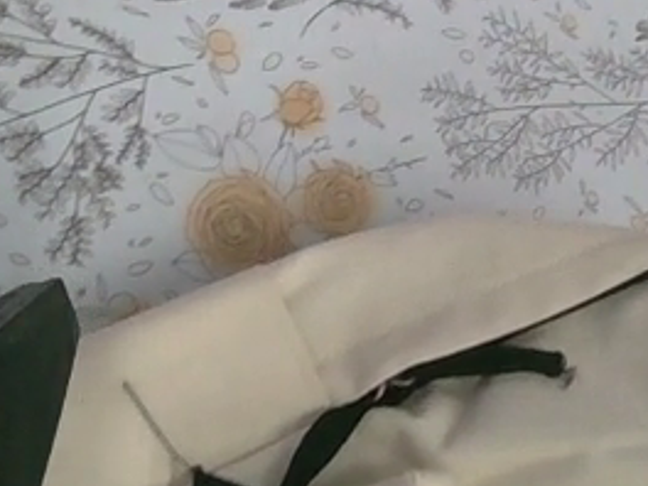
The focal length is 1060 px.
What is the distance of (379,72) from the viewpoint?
1.389 ft

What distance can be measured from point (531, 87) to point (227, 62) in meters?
0.139

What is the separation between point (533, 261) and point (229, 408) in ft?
0.350

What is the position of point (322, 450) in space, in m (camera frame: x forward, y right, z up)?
(0.308, 0.000, -0.059)

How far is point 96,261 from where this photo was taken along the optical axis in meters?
0.361

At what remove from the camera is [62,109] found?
36.8 cm

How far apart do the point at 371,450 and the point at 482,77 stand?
19.5 cm

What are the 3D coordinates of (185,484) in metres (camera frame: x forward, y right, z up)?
(0.294, -0.037, -0.065)

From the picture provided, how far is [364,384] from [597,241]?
8.8cm

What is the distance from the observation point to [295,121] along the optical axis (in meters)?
0.403

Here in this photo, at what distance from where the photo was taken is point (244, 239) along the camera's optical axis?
1.261ft

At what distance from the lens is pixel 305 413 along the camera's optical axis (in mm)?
315

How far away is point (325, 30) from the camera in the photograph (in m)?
0.418

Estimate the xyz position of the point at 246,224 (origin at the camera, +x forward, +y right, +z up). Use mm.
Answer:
(386, -27, 7)

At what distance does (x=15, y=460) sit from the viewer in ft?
0.439

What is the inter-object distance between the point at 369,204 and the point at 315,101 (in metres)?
0.045

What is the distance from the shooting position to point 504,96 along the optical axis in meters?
0.447
